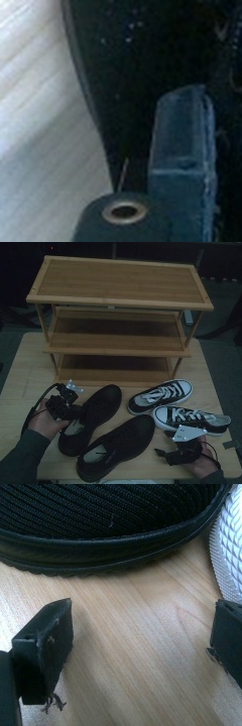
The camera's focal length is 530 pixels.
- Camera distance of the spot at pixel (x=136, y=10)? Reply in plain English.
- 15.2cm, roughly.
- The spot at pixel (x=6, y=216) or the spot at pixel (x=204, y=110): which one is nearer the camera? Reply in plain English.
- The spot at pixel (x=204, y=110) is nearer the lens.
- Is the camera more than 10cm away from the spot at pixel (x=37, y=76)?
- yes
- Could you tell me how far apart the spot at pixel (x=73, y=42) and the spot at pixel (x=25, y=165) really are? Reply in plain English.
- It's about 4.6cm.
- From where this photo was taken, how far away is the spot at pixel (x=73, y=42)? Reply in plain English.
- Around 17.8cm.
